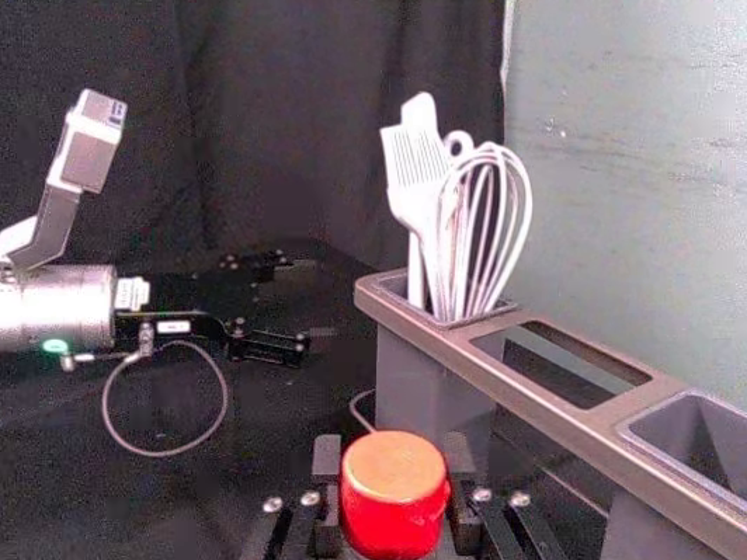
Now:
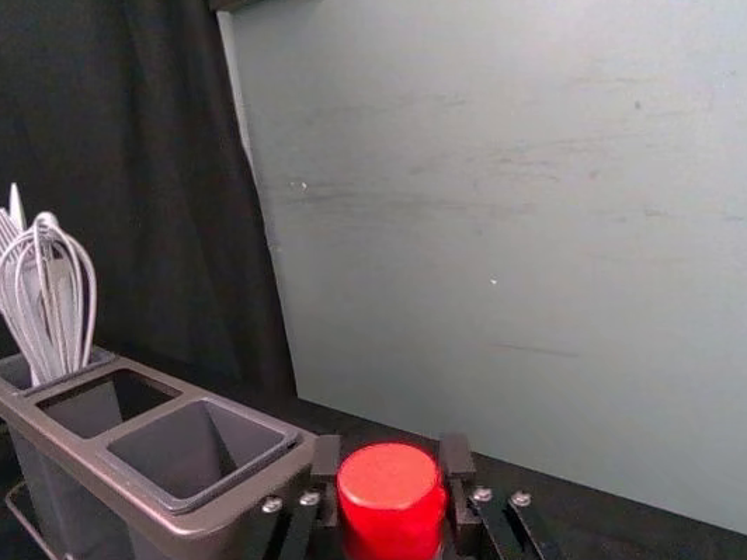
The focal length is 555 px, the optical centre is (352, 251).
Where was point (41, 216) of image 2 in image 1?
[490, 138]
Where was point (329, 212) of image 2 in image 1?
[582, 169]
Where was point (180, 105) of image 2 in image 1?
[451, 26]
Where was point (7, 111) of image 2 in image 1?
[295, 9]
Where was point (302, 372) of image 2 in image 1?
hidden
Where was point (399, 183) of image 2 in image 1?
[689, 153]
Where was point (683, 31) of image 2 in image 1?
out of view
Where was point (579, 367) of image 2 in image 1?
out of view
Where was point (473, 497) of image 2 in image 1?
on the gripper
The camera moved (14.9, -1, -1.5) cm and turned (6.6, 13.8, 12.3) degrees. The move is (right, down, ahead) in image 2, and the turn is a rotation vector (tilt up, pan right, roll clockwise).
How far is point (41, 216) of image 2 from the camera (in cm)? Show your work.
Match in image 1: (490, 138)
Lens distortion: small
Corrected for the turn = (490, 138) rotated by (-6.6, -13.8, -12.3) degrees = (334, 194)
Disparity in x = 334 − 41 = 293 px
Pixels from centre = 334 − 352 = -18 px
Depth = (focal length × move right − pixels from centre × move ahead) ÷ disparity = (555 × 14.9 − (-18) × (-1.5)) ÷ 293 = (8269.5 − 27) ÷ 293 = 8242.5 ÷ 293 = 28.1 cm
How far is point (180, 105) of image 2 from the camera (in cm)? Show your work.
Match in image 1: (451, 26)
Lens distortion: small
Corrected for the turn = (451, 26) rotated by (-6.6, -13.8, -12.3) degrees = (275, 97)
Disparity in x = 275 − 180 = 95 px
Pixels from centre = 275 − 352 = -77 px
Depth = (focal length × move right − pixels from centre × move ahead) ÷ disparity = (555 × 14.9 − (-77) × (-1.5)) ÷ 95 = (8269.5 − 115.5) ÷ 95 = 8154 ÷ 95 = 85.8 cm
